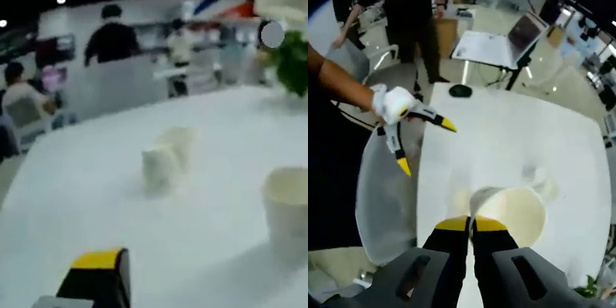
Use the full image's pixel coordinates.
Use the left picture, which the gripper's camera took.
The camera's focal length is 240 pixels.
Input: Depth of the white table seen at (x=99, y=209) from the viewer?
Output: 42.8 cm
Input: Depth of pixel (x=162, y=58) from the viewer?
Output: 502.2 cm
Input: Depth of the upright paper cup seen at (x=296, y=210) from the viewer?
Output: 18.2 cm
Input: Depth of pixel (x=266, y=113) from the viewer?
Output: 75.4 cm
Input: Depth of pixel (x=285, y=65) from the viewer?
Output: 71.0 cm
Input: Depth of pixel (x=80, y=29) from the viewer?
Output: 448.5 cm
